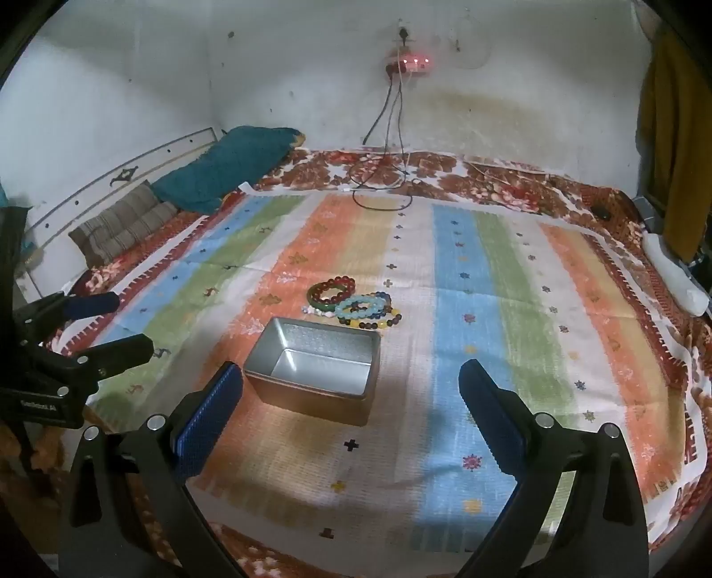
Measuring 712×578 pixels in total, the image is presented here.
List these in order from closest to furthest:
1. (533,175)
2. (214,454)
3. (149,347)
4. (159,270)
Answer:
(149,347), (214,454), (159,270), (533,175)

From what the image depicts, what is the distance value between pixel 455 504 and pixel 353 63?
1.28 meters

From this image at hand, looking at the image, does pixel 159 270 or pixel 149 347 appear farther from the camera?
pixel 159 270

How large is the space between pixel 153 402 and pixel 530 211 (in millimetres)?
1058

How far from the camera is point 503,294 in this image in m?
0.45

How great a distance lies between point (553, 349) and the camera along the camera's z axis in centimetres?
34.7

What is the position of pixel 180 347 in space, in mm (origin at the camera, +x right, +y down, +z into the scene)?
(-279, 90, 366)

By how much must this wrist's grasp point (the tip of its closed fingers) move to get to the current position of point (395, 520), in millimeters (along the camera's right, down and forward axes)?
(37, 183, 62)

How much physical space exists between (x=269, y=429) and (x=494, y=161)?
1.13 meters

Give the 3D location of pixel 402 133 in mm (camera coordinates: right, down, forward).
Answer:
(190, -638, 967)

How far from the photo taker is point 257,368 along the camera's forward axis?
0.987 ft

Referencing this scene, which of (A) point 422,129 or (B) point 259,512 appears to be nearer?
(B) point 259,512

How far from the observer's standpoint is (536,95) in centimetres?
67.7

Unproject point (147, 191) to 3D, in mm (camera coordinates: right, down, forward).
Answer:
(-762, -365, 741)

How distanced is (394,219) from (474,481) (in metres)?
0.59

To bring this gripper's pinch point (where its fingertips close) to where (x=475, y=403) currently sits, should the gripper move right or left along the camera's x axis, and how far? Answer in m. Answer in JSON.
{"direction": "right", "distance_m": 0.047}

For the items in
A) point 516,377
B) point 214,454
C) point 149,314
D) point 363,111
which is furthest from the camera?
point 363,111

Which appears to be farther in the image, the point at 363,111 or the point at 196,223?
the point at 363,111

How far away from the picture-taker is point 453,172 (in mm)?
884

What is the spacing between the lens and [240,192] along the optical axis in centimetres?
84.0

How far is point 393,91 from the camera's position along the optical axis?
33.54 inches

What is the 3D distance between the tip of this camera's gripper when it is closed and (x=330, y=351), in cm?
23.1

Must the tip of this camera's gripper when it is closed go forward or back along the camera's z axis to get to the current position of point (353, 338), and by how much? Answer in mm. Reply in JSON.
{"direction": "forward", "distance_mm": 197}

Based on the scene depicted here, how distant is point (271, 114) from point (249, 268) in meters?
0.94

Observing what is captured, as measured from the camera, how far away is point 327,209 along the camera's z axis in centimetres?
72.1

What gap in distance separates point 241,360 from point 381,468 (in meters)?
0.23

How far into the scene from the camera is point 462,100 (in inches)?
31.79
